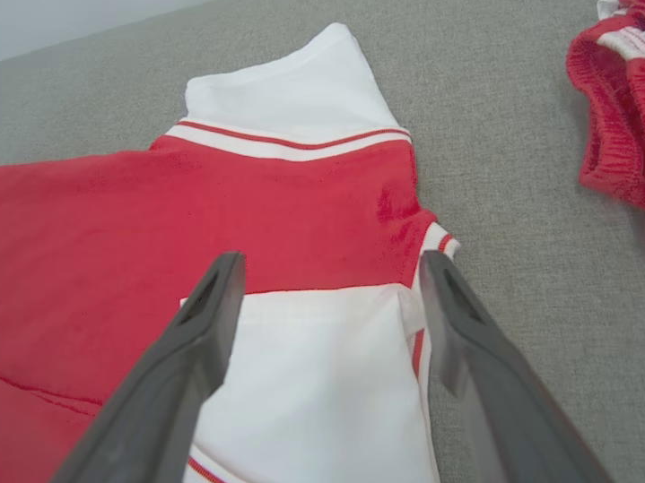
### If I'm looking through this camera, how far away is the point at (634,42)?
Approximately 170 mm.

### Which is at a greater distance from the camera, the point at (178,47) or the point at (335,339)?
The point at (178,47).

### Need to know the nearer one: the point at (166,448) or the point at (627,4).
The point at (166,448).

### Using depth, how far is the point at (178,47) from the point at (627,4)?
Approximately 313 mm.

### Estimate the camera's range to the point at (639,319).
Approximately 167 mm.

